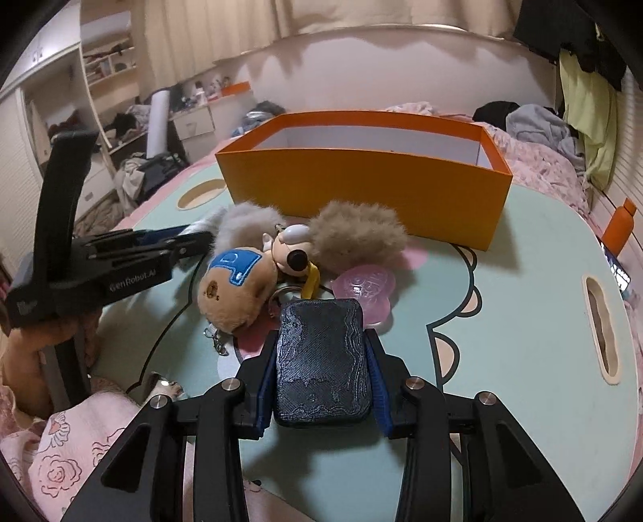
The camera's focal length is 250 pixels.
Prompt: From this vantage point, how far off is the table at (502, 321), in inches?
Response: The distance between the lens and the table at (502, 321) is 5 inches.

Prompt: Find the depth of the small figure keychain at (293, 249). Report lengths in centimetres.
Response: From where the picture was taken, the small figure keychain at (293, 249) is about 15 centimetres away.

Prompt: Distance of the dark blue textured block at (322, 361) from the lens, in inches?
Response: The dark blue textured block at (322, 361) sits 4 inches from the camera.

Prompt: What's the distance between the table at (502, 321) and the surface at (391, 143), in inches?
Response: The straight-line distance between the table at (502, 321) and the surface at (391, 143) is 9 inches.

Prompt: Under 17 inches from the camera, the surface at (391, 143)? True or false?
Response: True.

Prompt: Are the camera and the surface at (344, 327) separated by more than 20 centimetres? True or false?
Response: False.

